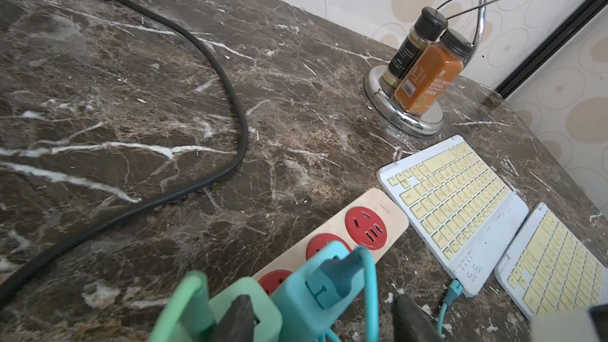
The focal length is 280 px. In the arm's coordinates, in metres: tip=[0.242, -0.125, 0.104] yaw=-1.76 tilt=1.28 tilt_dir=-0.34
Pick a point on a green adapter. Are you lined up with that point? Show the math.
Green adapter: pixel (266, 317)
Spot straight below the gripper: (283, 336)
Gap right in the picture ≈ -0.013 m
Gap up in the picture ≈ 0.003 m
Picture right, in the arm's axes = (cos(yaw), sin(yaw)) = (cos(-1.76), sin(-1.76)) = (-0.188, -0.982)
Picture up, in the arm's axes = (-sin(yaw), cos(yaw)) = (0.982, -0.188)
Move = gap right × picture right + gap up × picture up = -0.013 × (-0.188, -0.982) + 0.003 × (0.982, -0.188) = (0.005, 0.012) m
Goal = tip + move = (0.242, -0.125) + (0.005, 0.012) = (0.247, -0.113) m
Length of the move = √(0.005² + 0.012²) = 0.013 m
Lined up (within 0.02 m)? 0.013 < 0.02, so yes
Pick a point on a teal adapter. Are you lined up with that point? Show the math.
Teal adapter: pixel (313, 292)
Spot straight below the gripper: (283, 336)
Gap right in the picture ≈ 0.008 m
Gap up in the picture ≈ 0.014 m
Picture right, in the arm's axes = (cos(yaw), sin(yaw)) = (cos(-1.76), sin(-1.76)) = (-0.188, -0.982)
Picture up, in the arm's axes = (-sin(yaw), cos(yaw)) = (0.982, -0.188)
Move = gap right × picture right + gap up × picture up = 0.008 × (-0.188, -0.982) + 0.014 × (0.982, -0.188) = (0.012, -0.010) m
Goal = tip + move = (0.242, -0.125) + (0.012, -0.010) = (0.254, -0.135) m
Length of the move = √(0.012² + (-0.010)²) = 0.016 m
Lined up (within 0.02 m)? 0.016 < 0.02, so yes
